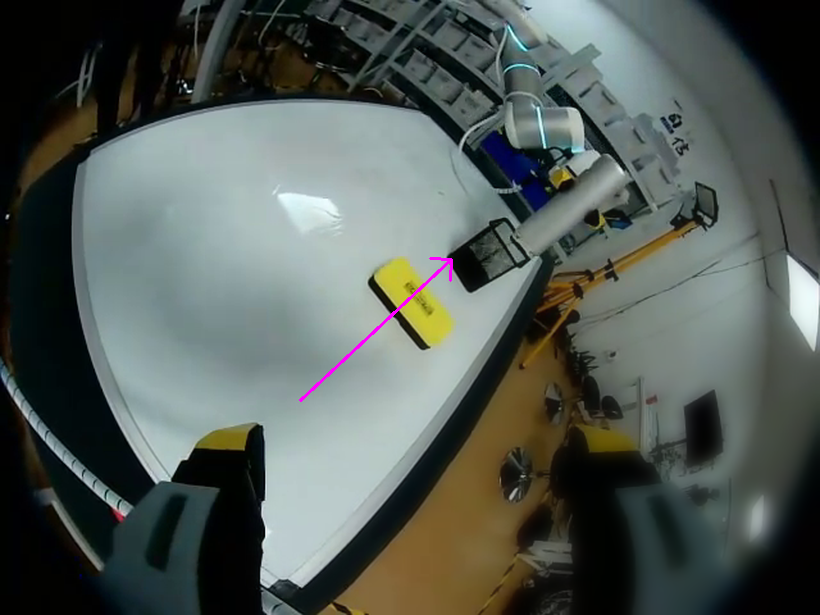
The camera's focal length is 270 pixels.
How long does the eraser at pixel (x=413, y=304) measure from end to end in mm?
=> 110mm
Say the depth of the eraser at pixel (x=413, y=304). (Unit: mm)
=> 311mm
